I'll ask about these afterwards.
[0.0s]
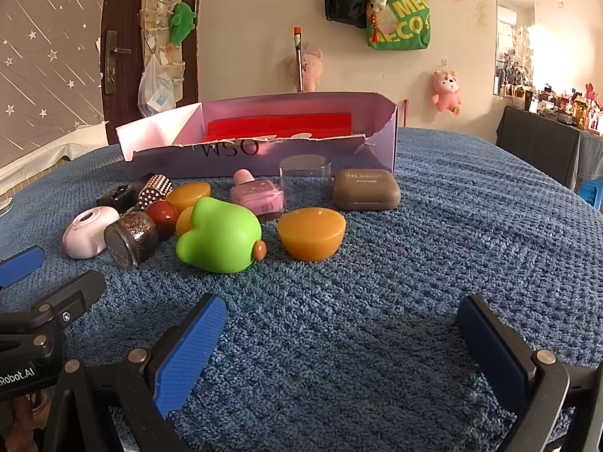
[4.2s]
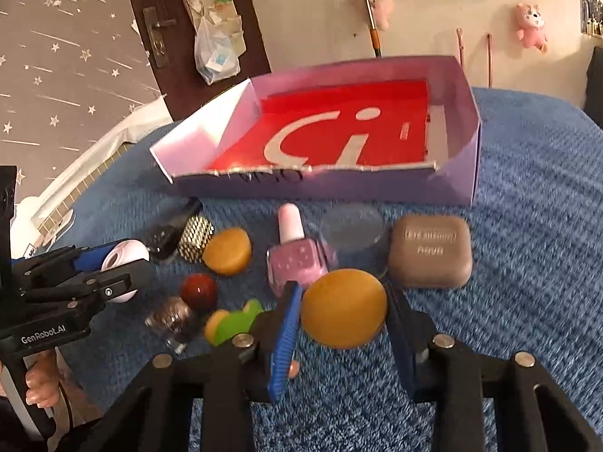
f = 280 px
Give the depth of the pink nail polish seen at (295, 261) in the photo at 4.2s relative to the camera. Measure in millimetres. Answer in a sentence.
I'd say 162 millimetres.

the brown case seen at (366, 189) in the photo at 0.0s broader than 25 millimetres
Yep.

